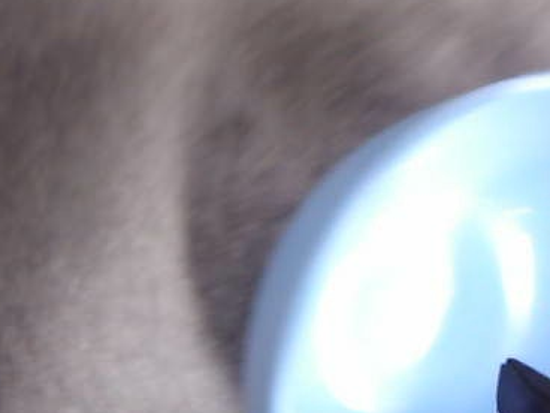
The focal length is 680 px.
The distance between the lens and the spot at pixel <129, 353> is 16.9 centimeters.
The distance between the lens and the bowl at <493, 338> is 20.5 centimeters.
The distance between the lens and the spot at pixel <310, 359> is 18.2 centimeters.
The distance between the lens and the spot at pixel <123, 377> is 16.9 centimeters.
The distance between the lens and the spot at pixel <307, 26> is 18.1 centimeters.
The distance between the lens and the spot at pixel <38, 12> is 15.3 centimeters.
